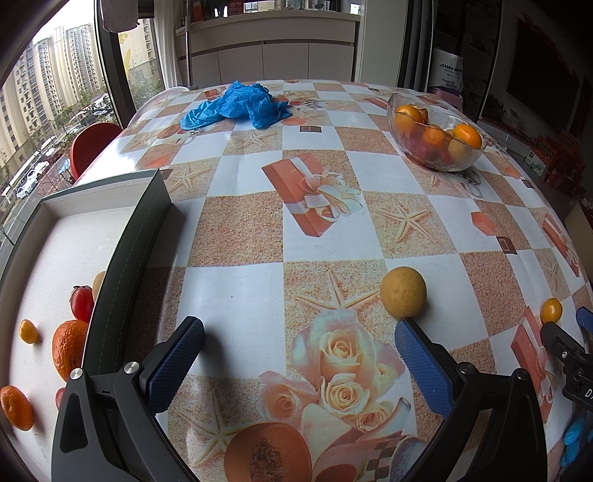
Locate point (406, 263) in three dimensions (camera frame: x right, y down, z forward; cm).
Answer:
(6.9, 0.6, 13.5)

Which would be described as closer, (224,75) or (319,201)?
(319,201)

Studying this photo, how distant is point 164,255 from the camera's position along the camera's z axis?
0.451 ft

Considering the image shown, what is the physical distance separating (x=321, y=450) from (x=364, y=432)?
0.072 feet

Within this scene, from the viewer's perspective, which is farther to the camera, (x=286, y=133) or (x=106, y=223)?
(x=286, y=133)

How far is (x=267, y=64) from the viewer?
1.05m

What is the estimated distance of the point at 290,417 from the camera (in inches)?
3.37

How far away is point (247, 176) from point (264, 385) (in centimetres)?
16.0

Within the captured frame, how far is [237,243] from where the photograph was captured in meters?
0.14

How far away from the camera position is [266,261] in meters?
0.14

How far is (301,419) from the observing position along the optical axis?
0.09 m

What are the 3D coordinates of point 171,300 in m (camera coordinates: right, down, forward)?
(-0.075, 0.028, 0.118)

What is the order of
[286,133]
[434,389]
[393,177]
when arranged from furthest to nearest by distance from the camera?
[286,133], [393,177], [434,389]

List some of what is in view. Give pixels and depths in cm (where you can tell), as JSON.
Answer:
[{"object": "grey tray", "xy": [137, 237], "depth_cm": 12.0}, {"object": "red chair", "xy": [93, 143]}, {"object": "glass bowl", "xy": [434, 139]}, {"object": "crumpled blue plastic bag", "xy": [237, 106], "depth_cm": 24.2}, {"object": "yellow-brown round fruit", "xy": [403, 292], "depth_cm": 10.1}]

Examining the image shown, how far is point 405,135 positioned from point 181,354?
249mm

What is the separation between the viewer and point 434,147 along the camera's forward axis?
172mm

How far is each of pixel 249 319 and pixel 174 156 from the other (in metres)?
0.21

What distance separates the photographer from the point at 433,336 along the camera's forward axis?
0.348ft
